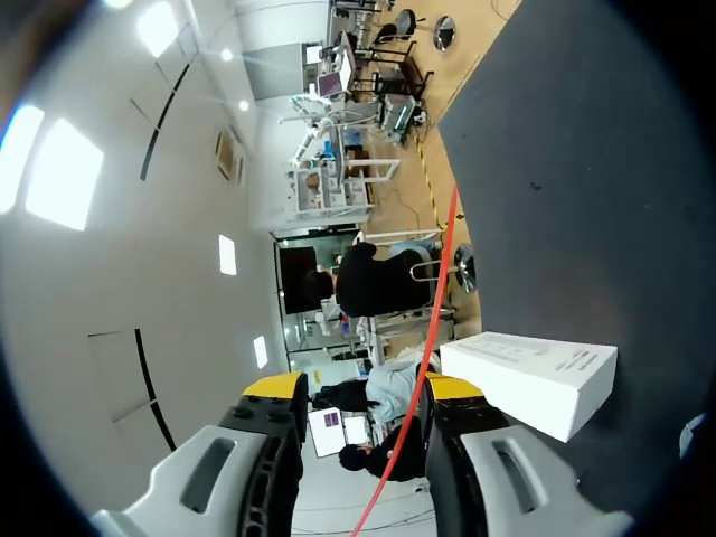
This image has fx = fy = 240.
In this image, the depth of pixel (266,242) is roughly 17.5 ft.
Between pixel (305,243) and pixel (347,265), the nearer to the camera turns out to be pixel (347,265).
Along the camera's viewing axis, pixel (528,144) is 0.8 ft out.
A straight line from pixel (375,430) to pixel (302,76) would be 21.1 ft long.
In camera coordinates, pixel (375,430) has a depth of 6.7 ft.
